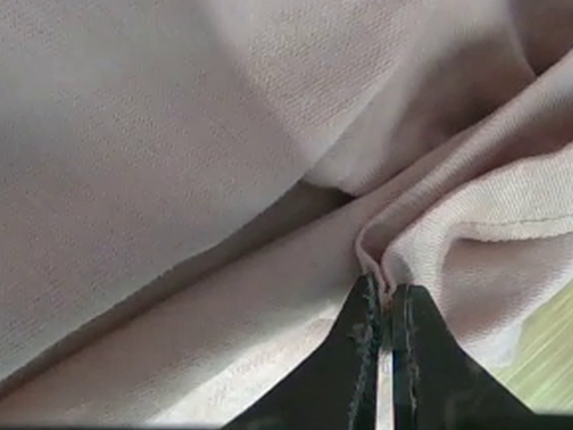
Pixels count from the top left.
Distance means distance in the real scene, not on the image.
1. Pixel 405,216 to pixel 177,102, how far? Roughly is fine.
Looks like 5 cm.
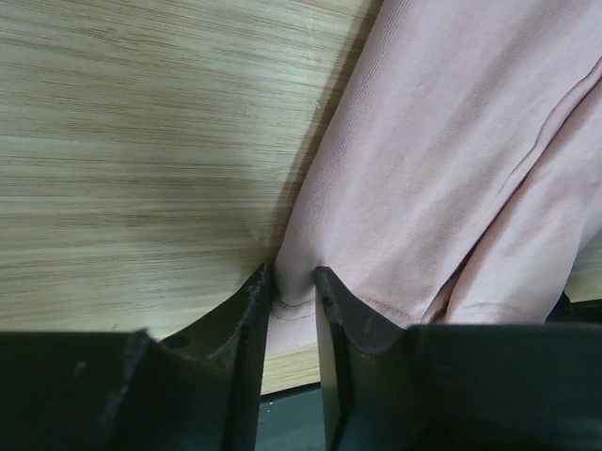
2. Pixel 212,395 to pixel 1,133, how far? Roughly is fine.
Looks like 9 cm.
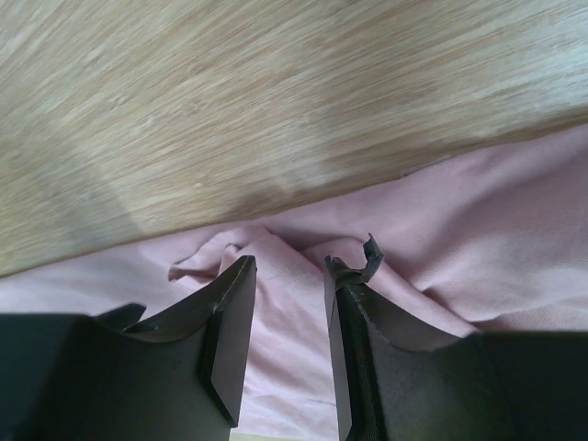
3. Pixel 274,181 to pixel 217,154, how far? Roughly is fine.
Looks like 3 cm.
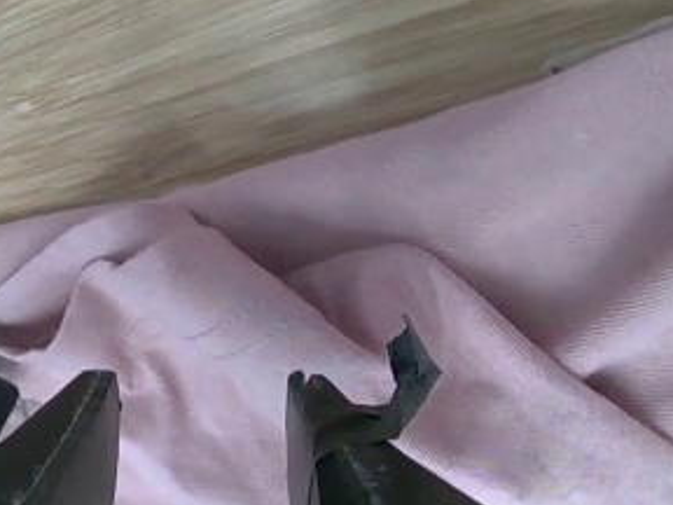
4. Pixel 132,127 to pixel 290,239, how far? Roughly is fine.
Looks like 4 cm.
